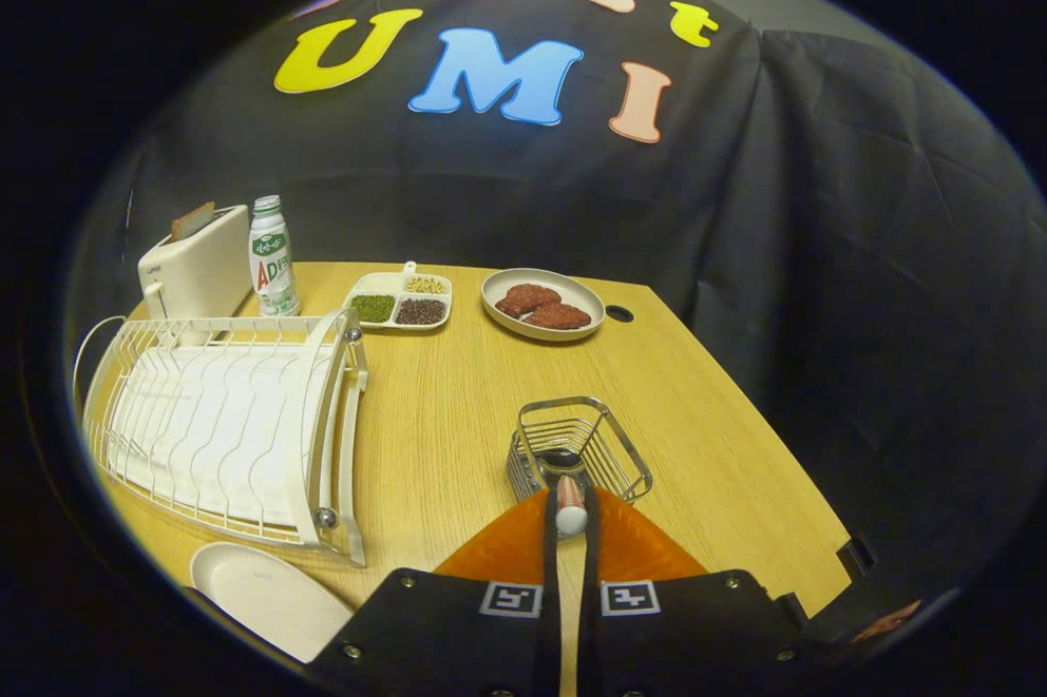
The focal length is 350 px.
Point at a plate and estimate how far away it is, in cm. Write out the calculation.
Position in the image: (506, 279)
Edges: (481, 289), (602, 319)
Apparent span = sqrt((602 - 481)^2 + (319 - 289)^2) = 125 px
Real span ≈ 21.5 cm
Distance = focal length * real span / apparent span = 350 * 21.5 / 125 = 60.2 cm
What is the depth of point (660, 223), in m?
0.901
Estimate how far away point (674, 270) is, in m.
1.032
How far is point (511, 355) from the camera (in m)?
0.468
